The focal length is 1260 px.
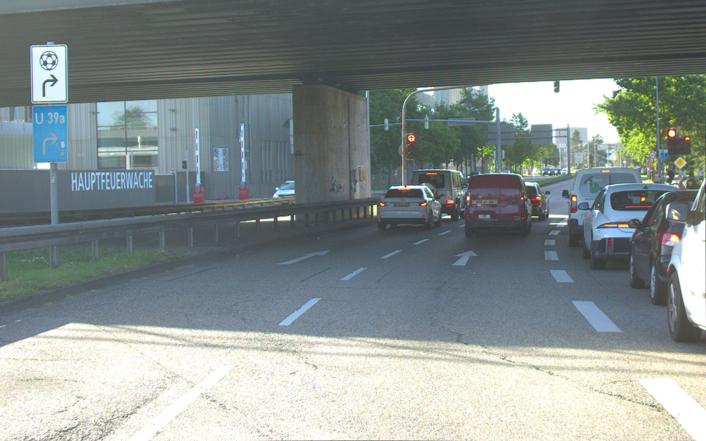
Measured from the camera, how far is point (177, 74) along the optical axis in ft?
151

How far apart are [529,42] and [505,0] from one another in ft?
28.9

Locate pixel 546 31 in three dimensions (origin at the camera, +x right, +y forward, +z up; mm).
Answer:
(5048, 32493, 4720)

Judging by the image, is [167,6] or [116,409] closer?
[116,409]

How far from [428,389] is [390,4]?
1845 cm

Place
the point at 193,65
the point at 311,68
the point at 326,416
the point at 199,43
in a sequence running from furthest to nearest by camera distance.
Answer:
the point at 311,68 > the point at 193,65 > the point at 199,43 > the point at 326,416

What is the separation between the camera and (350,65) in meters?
43.6

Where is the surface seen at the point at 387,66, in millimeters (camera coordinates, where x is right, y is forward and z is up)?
(1265, 43098, 5088)

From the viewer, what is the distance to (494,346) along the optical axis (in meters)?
11.1

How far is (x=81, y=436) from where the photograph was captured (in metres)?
7.21

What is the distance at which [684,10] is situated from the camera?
28.4 metres

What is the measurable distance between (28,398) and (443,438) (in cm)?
283

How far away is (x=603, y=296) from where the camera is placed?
1555cm

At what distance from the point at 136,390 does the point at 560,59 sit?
34.3 meters

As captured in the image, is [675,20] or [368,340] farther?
[675,20]

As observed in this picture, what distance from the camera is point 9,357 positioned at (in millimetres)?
10149

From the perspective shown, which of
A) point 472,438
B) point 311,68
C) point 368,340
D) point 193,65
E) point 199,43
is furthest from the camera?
point 311,68

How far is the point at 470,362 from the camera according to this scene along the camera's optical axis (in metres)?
10.0

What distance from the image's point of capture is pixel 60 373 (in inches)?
364

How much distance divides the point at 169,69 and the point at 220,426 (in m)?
35.4

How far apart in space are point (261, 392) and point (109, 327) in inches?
153

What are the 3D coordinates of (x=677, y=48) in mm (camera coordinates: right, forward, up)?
(10323, 39852, 5267)

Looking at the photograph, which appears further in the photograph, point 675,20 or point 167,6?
point 675,20
